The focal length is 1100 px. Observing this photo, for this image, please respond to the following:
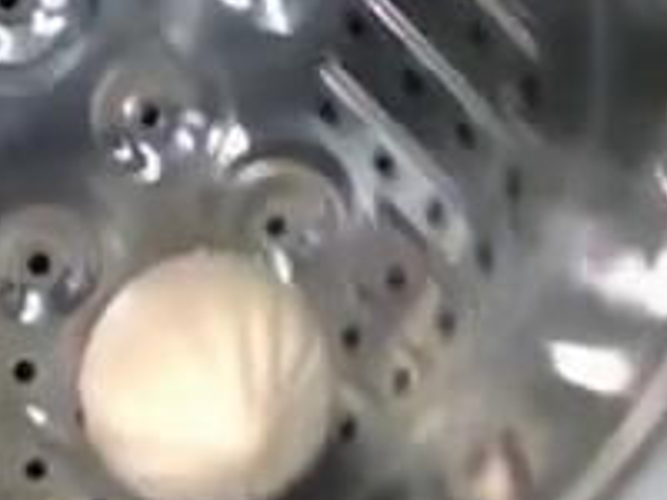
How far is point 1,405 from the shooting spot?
334 mm

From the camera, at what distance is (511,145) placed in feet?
1.30

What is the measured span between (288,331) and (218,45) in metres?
0.09

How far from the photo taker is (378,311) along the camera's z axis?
0.38 metres

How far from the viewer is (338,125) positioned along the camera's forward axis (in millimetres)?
370

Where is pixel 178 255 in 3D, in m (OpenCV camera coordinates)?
(-0.049, 0.001, 0.347)

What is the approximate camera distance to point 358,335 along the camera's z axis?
37.4 centimetres

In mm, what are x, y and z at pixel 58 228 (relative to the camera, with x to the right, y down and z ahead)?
(-84, -7, 334)

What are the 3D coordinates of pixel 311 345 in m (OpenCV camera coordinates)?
(-0.007, 0.028, 0.333)

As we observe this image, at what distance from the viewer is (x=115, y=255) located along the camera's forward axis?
341 mm

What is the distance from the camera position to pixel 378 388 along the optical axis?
374mm

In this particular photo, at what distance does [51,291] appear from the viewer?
1.102 feet

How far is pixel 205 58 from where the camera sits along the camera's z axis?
1.138 ft
